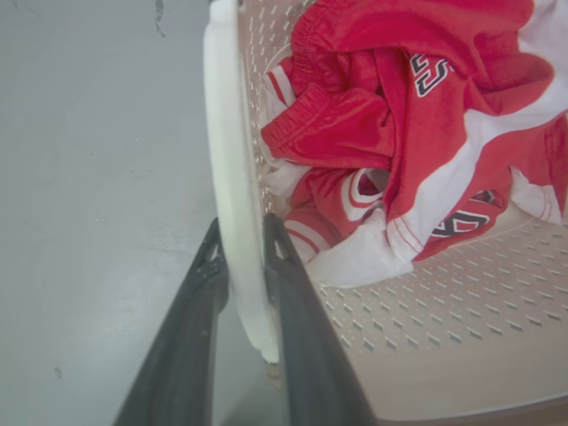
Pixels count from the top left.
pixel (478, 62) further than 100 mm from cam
Yes.
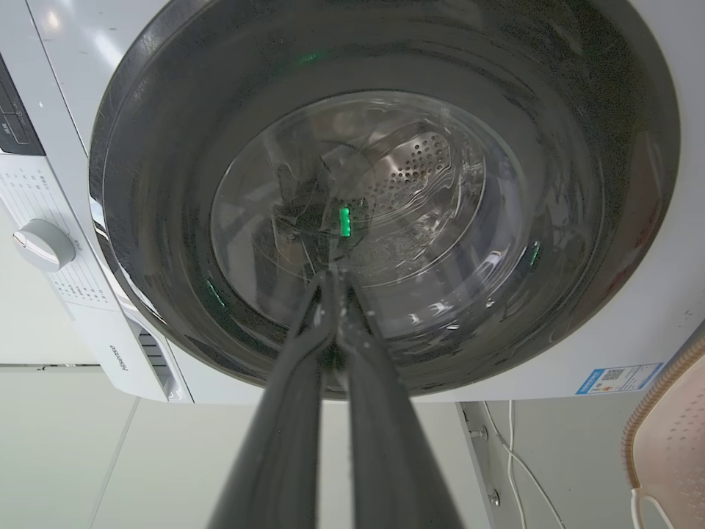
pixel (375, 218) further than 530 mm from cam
No.
